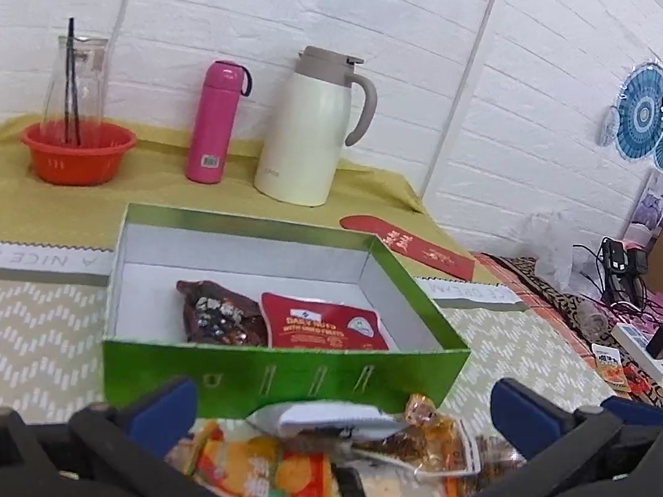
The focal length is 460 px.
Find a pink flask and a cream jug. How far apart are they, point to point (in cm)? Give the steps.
Pink flask: at (211, 122), depth ≈ 66.5 cm
Cream jug: at (316, 127), depth ≈ 69.2 cm
Offset in the image plane ≈ 16.3 cm
Depth offset = 69.2 − 66.5 = 2.7 cm
Distance = √(offset in the image plane² + depth offset²) = √(16.3² + 2.7²) = 16.5 cm
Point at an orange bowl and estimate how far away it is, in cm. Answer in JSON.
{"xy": [78, 151], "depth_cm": 50.2}
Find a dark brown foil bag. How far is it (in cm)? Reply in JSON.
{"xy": [218, 313], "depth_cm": 37.6}
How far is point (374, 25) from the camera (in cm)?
74.4
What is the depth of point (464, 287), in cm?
64.4
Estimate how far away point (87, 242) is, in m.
0.439
